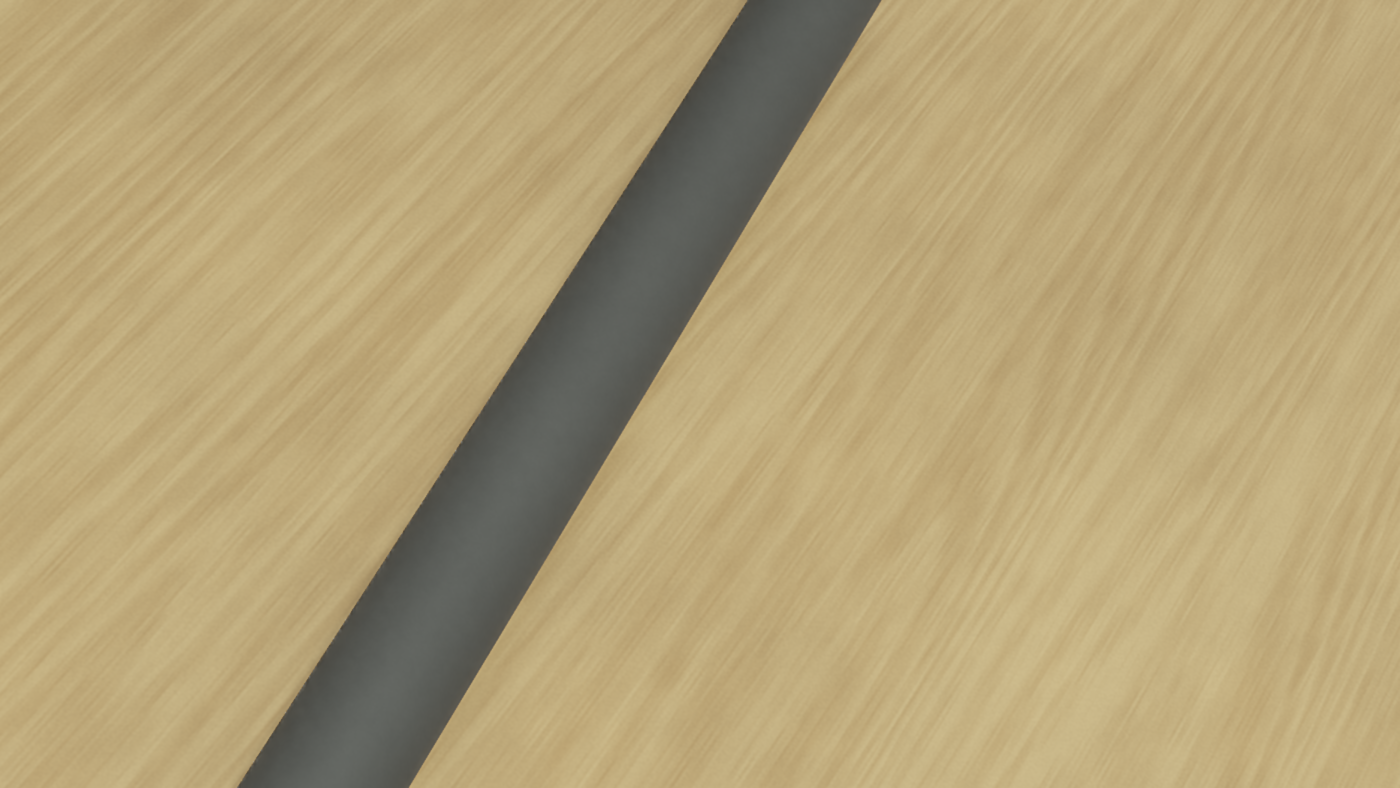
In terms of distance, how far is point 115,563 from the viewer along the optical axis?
2.153 feet

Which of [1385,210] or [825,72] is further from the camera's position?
[1385,210]

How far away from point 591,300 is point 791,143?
80 millimetres

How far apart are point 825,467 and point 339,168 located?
0.378 feet

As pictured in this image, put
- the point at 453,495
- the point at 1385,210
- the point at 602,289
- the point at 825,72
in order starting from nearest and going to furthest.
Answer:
the point at 453,495 < the point at 602,289 < the point at 825,72 < the point at 1385,210

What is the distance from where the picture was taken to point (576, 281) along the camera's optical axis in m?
0.710

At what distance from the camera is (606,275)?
27.90 inches

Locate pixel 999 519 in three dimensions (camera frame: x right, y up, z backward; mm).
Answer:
(60, -25, -736)

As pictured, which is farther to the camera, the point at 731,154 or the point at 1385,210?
the point at 1385,210

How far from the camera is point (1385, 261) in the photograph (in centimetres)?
82.8

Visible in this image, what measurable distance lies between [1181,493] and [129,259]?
222 millimetres

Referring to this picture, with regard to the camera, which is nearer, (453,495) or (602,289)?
(453,495)

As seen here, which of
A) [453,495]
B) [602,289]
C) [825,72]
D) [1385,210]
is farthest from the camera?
[1385,210]

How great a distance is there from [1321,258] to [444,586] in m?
0.264

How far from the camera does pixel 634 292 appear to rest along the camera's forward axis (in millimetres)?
707

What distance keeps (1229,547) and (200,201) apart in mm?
221

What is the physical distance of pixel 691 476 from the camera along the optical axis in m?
0.716

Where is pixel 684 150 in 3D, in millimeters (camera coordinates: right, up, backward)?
(-3, 49, -739)

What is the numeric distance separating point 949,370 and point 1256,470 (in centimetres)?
7.0

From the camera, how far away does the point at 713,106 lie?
75.0cm

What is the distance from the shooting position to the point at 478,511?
658mm

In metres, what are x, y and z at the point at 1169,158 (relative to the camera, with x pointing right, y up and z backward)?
(0.106, 0.053, -0.826)

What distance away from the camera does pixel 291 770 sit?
61.0 cm
